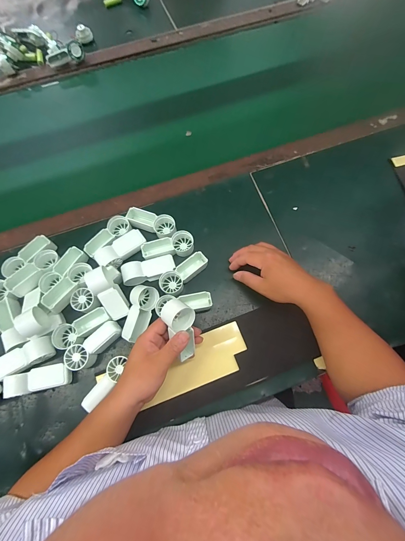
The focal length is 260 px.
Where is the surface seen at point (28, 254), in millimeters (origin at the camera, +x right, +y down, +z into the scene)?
(-309, -29, 459)

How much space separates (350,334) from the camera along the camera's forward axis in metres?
0.381

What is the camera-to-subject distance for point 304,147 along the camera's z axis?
55.8 cm

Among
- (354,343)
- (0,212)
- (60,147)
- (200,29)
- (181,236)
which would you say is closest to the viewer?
(354,343)

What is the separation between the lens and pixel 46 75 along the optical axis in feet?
2.150

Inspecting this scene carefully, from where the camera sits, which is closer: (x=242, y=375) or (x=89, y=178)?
(x=242, y=375)

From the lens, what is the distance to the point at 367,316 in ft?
1.438

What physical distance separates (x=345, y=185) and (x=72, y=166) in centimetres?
59.7

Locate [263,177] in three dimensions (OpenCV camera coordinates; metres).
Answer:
(0.127, -0.193, 0.534)

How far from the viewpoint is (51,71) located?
0.654 m

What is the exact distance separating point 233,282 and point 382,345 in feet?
0.793

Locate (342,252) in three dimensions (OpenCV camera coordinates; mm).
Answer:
(260, -33, 478)

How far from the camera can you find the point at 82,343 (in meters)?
0.414

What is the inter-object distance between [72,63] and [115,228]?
50.2 centimetres

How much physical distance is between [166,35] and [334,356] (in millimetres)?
855

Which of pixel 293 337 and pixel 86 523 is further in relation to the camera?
pixel 293 337

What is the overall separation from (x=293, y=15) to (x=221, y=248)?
2.399 ft

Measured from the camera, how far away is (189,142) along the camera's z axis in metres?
0.587

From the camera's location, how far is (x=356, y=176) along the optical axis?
0.526 meters

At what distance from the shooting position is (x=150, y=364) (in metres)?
0.343

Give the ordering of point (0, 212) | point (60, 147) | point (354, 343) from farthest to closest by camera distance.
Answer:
point (60, 147) → point (0, 212) → point (354, 343)

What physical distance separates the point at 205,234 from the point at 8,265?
359mm
